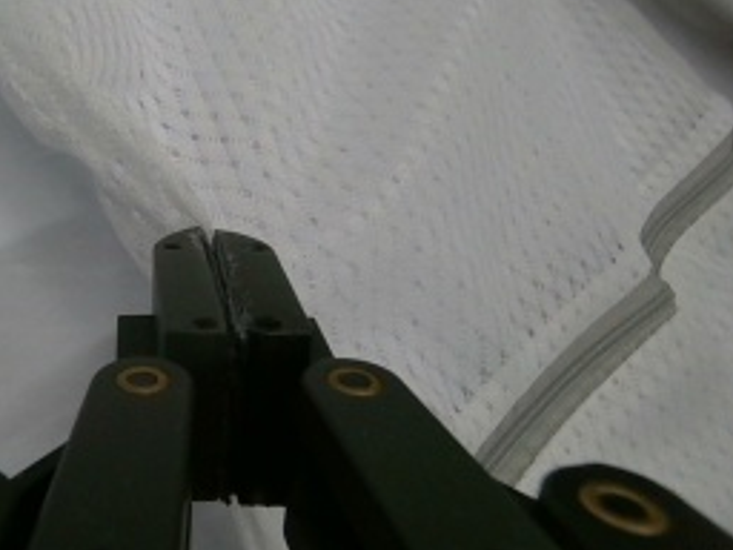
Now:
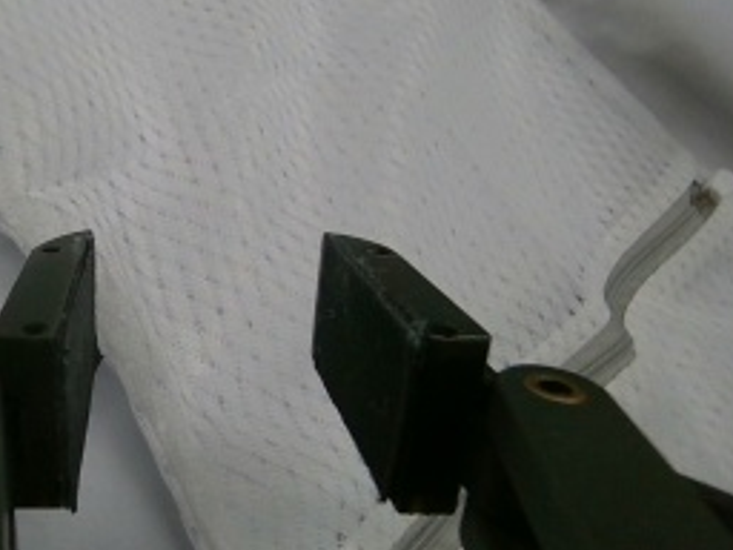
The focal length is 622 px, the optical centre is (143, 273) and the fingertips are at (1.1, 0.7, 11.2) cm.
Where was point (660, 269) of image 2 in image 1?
[700, 218]
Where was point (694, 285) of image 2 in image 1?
out of view
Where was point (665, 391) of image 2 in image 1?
[708, 348]
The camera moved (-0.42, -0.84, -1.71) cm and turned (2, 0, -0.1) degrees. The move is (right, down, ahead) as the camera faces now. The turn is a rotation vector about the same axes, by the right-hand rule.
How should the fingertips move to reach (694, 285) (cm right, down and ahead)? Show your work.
Match in image 1: out of view, so can't triangulate
Depth ≈ 23.2 cm
Right of the camera ≈ 20.8 cm
Down from the camera ≈ 0.4 cm
Offset = (right, down, depth) - fingertips = (20.8, 0.4, 23.2) - (1.1, 0.7, 11.2) = (19.7, -0.3, 12.0) cm
Between the fingers? no
